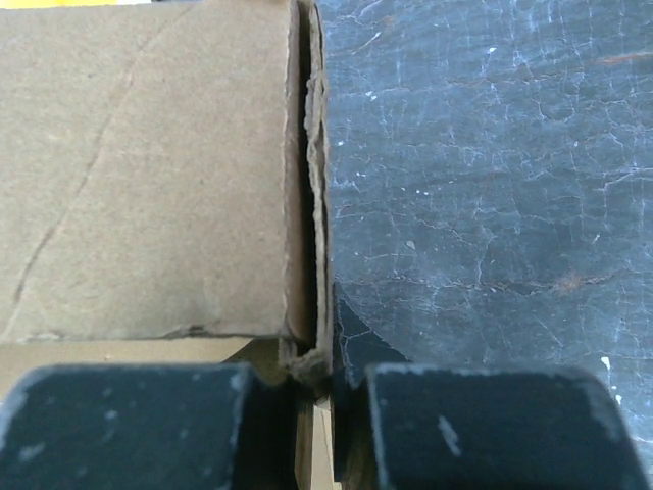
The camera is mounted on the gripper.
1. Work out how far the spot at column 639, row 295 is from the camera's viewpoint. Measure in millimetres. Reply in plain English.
Estimated at 267mm.
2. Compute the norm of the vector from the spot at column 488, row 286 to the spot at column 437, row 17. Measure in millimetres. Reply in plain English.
They're about 244mm apart.
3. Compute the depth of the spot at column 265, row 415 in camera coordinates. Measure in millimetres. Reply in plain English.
Depth: 44mm.
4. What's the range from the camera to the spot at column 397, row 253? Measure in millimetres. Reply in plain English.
Depth: 347mm.
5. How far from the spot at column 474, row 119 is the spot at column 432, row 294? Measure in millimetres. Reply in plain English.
About 150mm.
